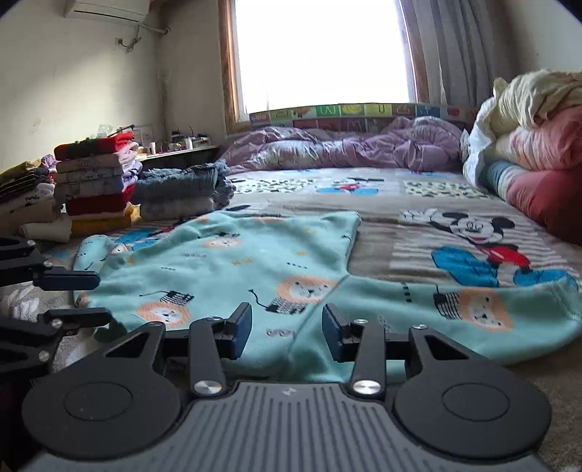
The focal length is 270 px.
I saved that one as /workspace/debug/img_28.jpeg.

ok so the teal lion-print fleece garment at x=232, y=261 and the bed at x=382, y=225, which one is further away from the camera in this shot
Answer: bed
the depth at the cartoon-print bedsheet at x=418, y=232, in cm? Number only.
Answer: 42.2
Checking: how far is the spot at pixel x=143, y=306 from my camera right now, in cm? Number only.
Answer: 26.0
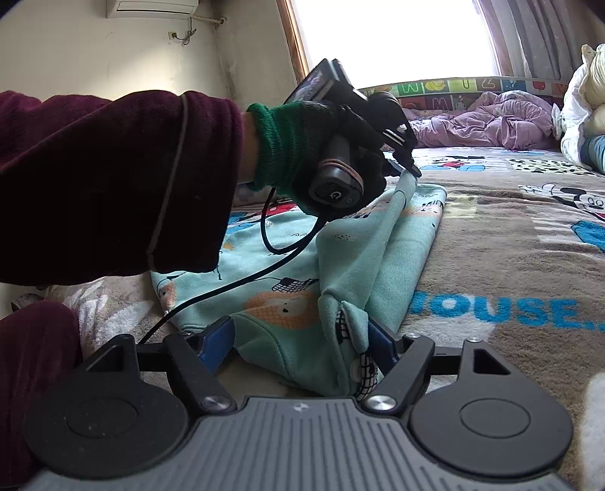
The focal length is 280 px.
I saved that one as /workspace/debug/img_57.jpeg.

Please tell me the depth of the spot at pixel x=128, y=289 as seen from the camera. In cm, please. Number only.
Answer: 31.5
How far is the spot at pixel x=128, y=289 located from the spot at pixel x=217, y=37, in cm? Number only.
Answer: 280.1
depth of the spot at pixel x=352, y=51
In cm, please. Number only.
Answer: 161.3
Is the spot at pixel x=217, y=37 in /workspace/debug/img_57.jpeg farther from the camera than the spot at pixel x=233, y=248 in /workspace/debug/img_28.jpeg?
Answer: Yes.
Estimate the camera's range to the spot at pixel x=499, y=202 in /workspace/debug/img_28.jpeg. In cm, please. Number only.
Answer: 57.7
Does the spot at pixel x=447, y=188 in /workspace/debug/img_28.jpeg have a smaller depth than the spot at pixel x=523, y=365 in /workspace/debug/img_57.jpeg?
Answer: No.
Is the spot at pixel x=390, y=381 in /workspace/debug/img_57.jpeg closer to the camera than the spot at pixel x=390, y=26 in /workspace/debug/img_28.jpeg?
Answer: Yes.
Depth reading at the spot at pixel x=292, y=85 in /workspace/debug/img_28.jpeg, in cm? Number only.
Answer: 179.7
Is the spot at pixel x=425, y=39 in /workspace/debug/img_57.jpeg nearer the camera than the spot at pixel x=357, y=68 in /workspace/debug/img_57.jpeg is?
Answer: Yes.
